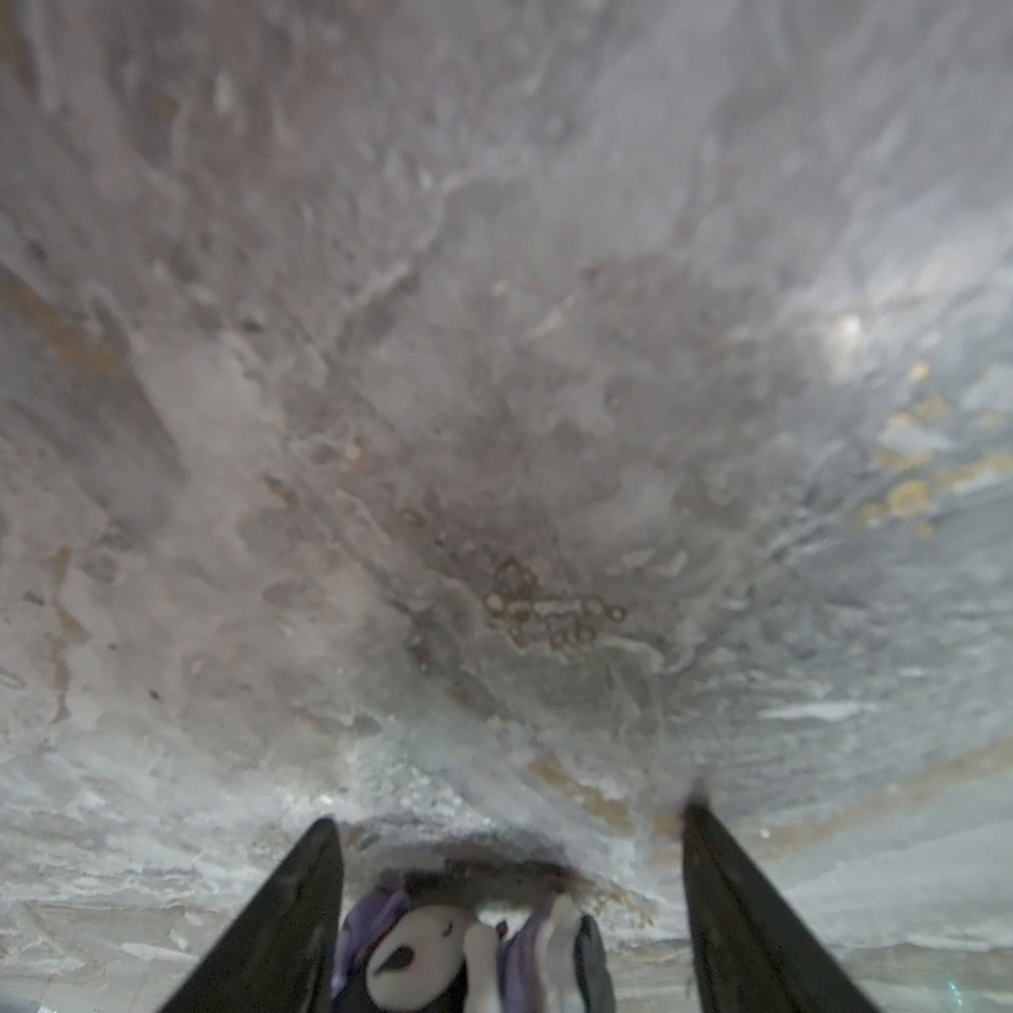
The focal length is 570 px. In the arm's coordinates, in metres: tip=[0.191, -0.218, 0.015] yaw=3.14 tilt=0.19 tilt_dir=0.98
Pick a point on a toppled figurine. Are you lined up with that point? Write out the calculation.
Toppled figurine: at (445, 956)
Going straight down, the gripper lands at: (517, 813)
Offset right in the picture ≈ -0.012 m
Offset up in the picture ≈ -0.025 m
Picture right, in the arm's axes = (cos(yaw), sin(yaw)) = (cos(3.14), sin(3.14)) = (-1.000, 0.002)
Picture up, in the arm's axes = (-sin(yaw), cos(yaw)) = (-0.002, -1.000)
Move = offset right × picture right + offset up × picture up = -0.012 × (-1.000, 0.002) + (-0.025) × (-0.002, -1.000) = (0.012, 0.025) m
Target = tip + move = (0.191, -0.218) + (0.012, 0.025) = (0.203, -0.193) m
Length of the move = √(0.012² + 0.025²) = 0.028 m
Lined up (within 0.02 m)? 0.028 ≥ 0.02, so no
